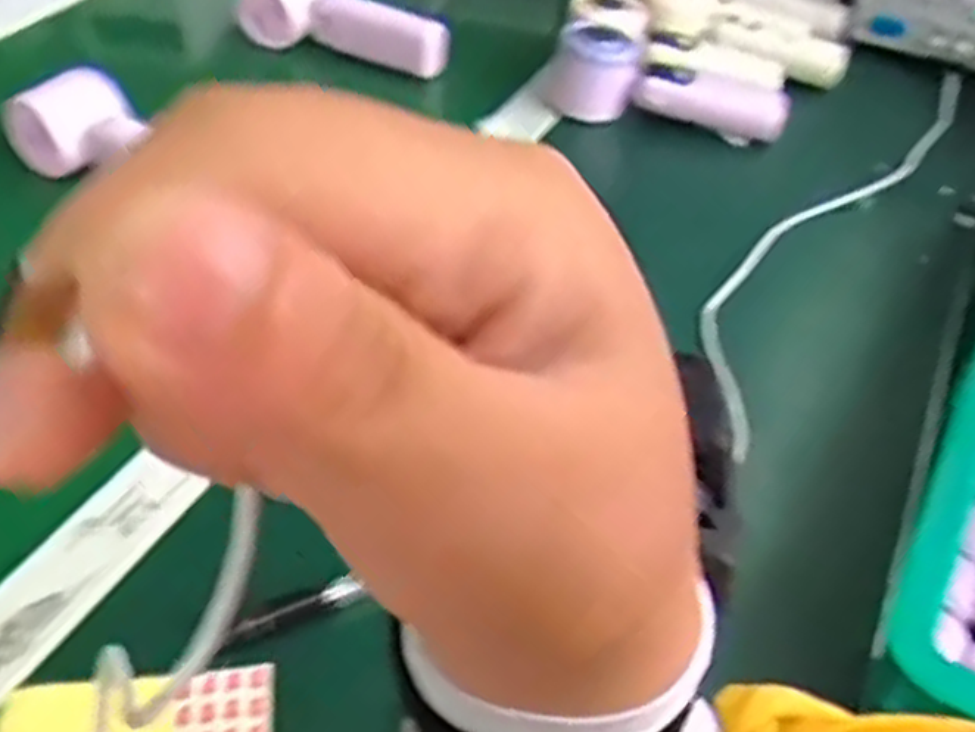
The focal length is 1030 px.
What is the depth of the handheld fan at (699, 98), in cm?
76.7
